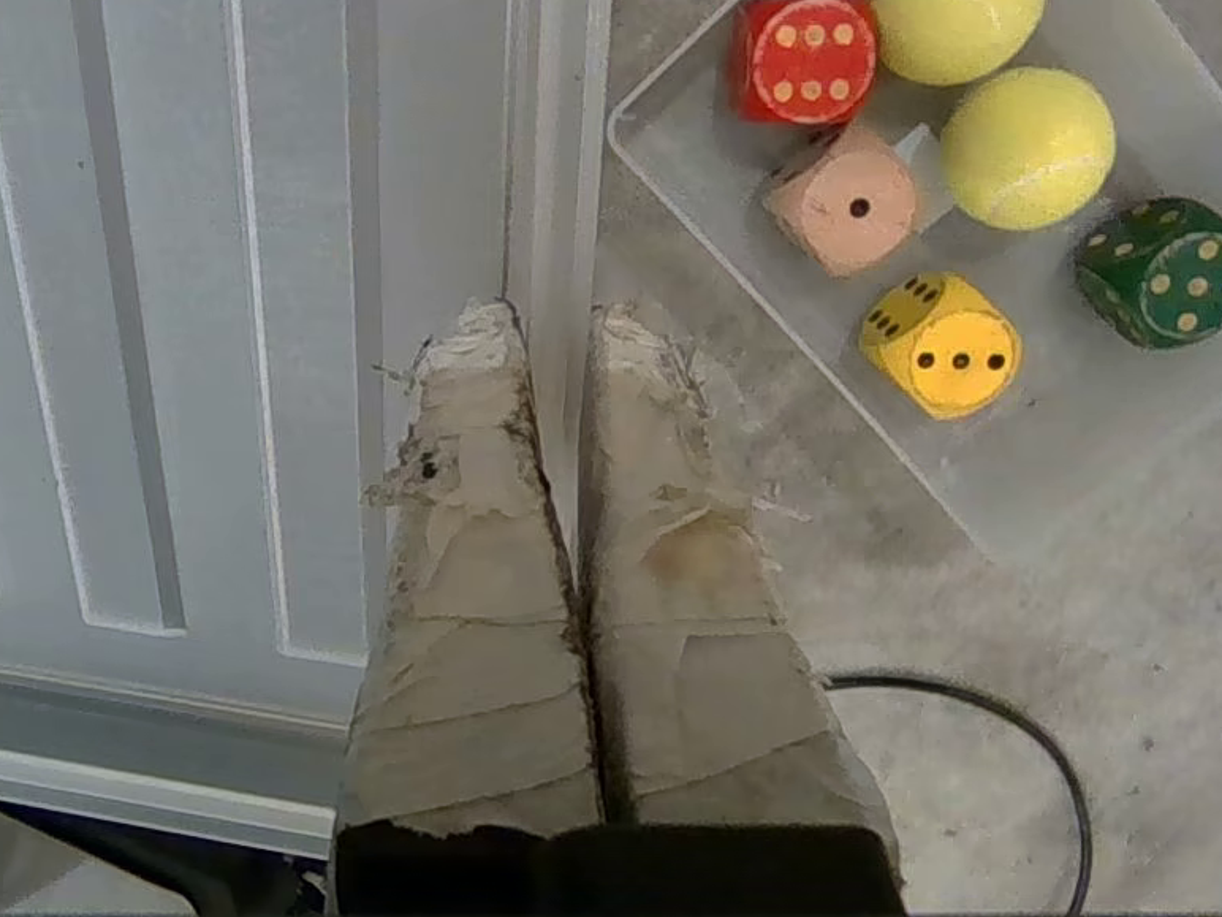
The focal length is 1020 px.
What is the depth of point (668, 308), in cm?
47.6
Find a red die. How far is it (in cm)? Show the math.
Location: (800, 75)
Edges: (732, 60), (876, 60)
Size in pixels = 876 - 732 = 144 px
Physical size ≈ 5.4 cm
Distance = focal length * physical size / size in pixels = 1020 * 5.4 / 144 = 38.2 cm
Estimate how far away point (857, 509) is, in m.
0.508
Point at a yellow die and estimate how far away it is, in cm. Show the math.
Location: (941, 339)
Edges: (889, 293), (998, 394)
Size in pixels = sqrt((998 - 889)^2 + (394 - 293)^2) = 149 px
Physical size ≈ 6.3 cm
Distance = focal length * physical size / size in pixels = 1020 * 6.3 / 149 = 43.1 cm
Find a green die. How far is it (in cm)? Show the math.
Location: (1165, 260)
Edges: (1124, 210), (1210, 336)
Size in pixels = sqrt((1210 - 1124)^2 + (336 - 210)^2) = 153 px
Physical size ≈ 6.3 cm
Distance = focal length * physical size / size in pixels = 1020 * 6.3 / 153 = 42.0 cm
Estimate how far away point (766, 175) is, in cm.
45.4
